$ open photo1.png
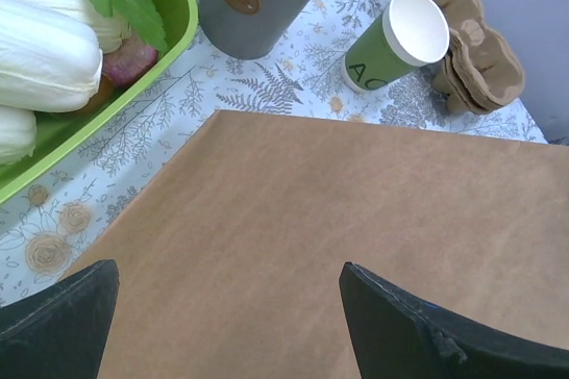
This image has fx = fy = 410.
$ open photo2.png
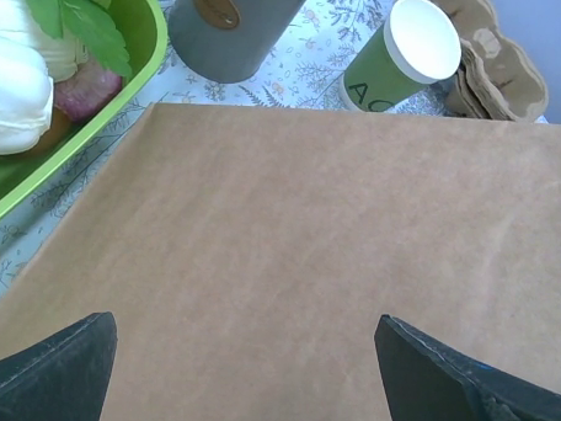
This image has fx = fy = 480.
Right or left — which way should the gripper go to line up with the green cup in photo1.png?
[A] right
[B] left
[A]
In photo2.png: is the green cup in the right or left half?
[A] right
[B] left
[A]
